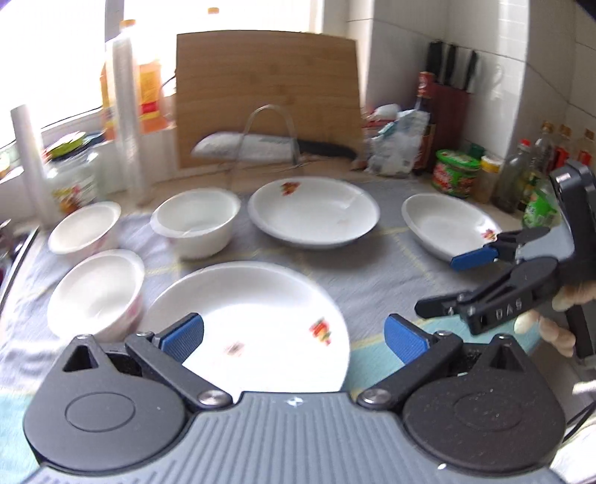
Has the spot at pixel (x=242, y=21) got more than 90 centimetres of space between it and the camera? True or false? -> false
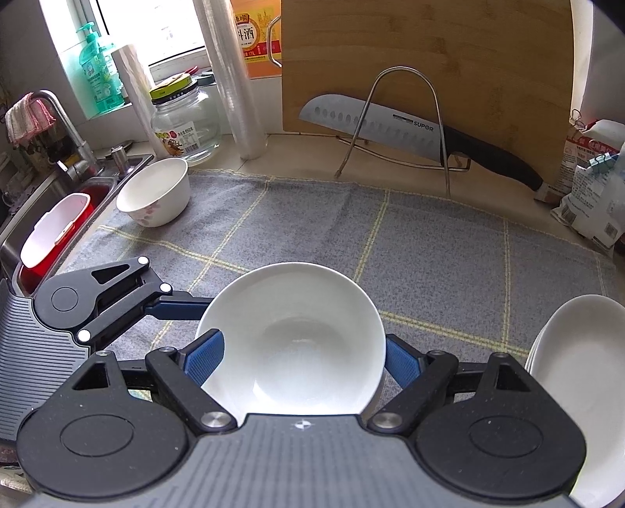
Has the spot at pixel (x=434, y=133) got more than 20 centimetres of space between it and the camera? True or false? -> true
